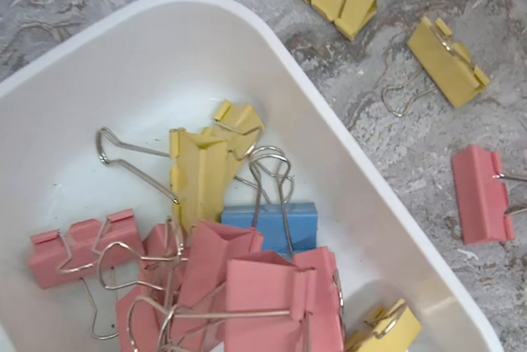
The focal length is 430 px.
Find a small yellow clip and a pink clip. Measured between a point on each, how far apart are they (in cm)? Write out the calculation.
Small yellow clip: pixel (444, 57), depth ~ 25.2 cm
Pink clip: pixel (478, 164), depth ~ 24.3 cm
Difference in the image plane ~ 6.2 cm
Depth difference = 25.2 - 24.3 = 0.9 cm
Total distance = sqrt(difference in the image plane**2 + depth difference**2) = sqrt(6.2**2 + 0.9**2) = 6.3 cm
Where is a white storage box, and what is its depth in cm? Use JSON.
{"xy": [143, 76], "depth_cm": 22.0}
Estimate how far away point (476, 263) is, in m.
0.246
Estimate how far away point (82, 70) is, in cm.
19.7
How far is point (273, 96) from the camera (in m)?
0.215
